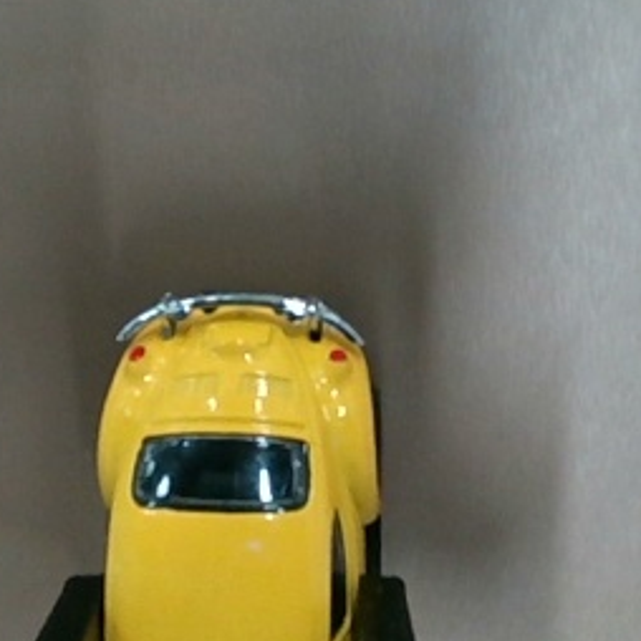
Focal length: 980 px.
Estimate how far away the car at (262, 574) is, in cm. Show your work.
Physical size ~ 3.8 cm
Edges: (107, 574), (362, 574)
Apparent size = 362 - 107 = 255 px
Distance = focal length * physical size / apparent size = 980 * 3.8 / 255 = 14.6 cm
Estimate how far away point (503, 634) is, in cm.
17.5
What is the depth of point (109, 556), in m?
0.142
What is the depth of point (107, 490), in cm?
15.2
